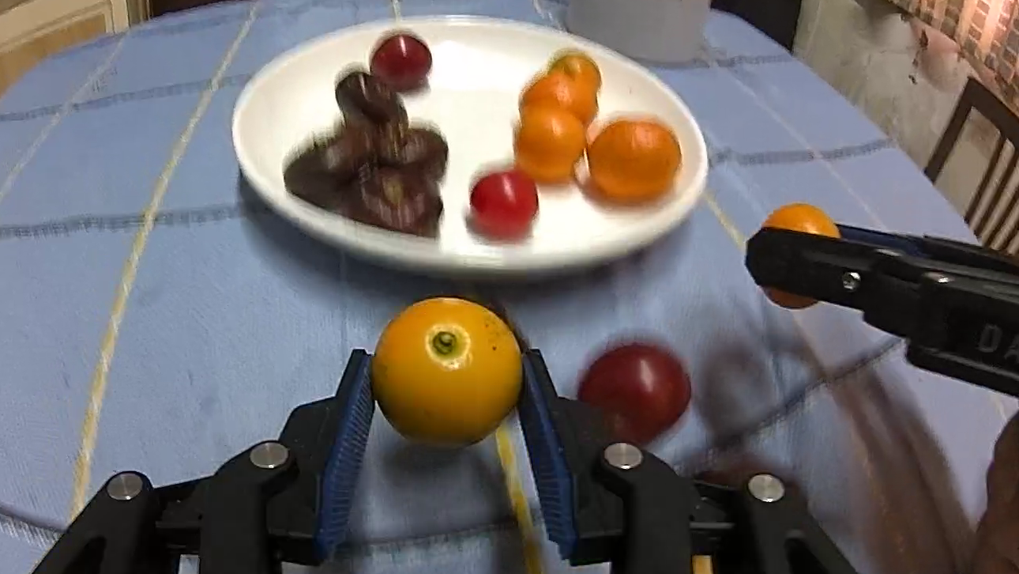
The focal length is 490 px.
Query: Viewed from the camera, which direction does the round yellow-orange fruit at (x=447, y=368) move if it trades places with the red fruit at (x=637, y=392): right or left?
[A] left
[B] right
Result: [B] right
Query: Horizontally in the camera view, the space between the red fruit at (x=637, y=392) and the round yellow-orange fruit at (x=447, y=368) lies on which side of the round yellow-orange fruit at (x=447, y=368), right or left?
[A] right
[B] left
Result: [A] right
